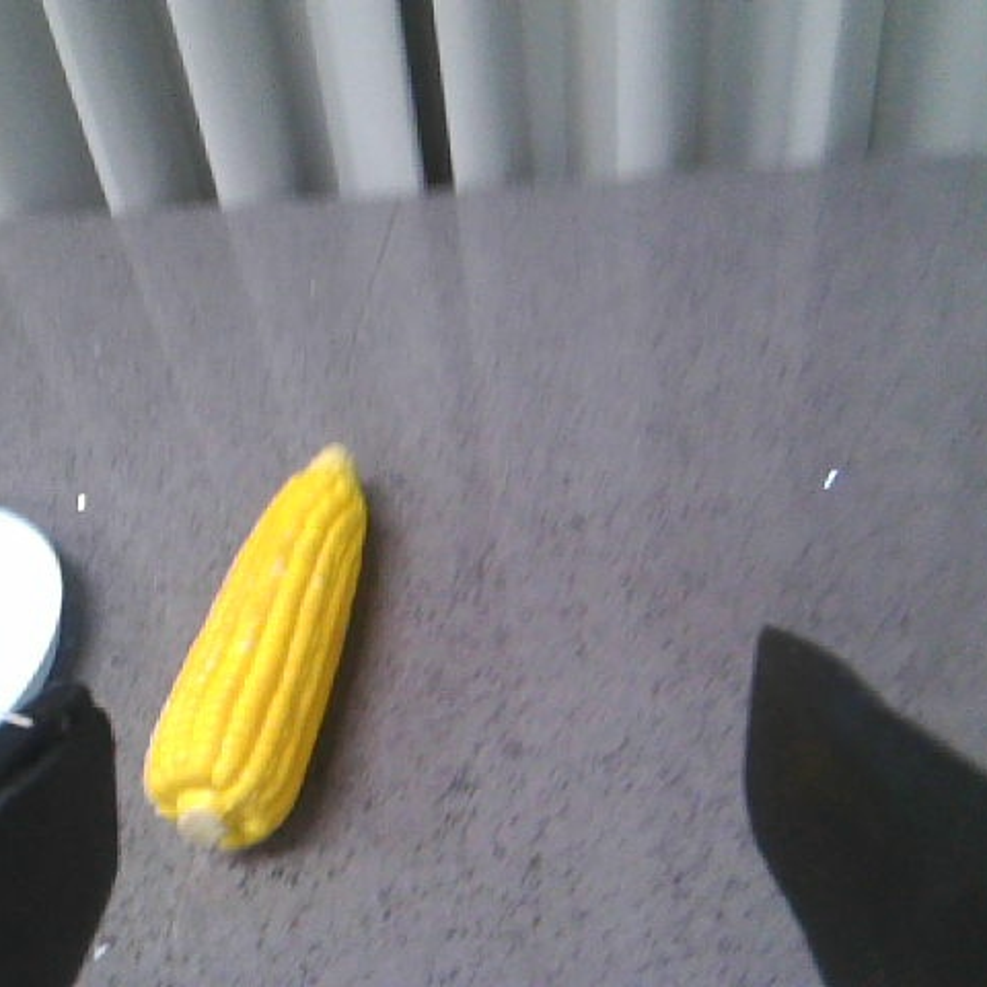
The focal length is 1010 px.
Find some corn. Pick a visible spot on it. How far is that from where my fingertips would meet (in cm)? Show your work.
Where the fingertips would meet: at (443, 747), depth ≈ 11.7 cm
Corn: at (247, 700), depth ≈ 31.4 cm
Ahead = object depth - fingertip depth = 31.4 - 11.7 = 19.7 cm
Right of the fingertips ≈ -5.5 cm
Down from the fingertips ≈ 3.9 cm
Straight-line distance = √(ahead² + right² + down²) = √(19.7² + (-5.5)² + 3.9²) = 20.8 cm
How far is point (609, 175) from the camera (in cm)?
71.3
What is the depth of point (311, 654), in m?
0.342
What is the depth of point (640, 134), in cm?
69.3
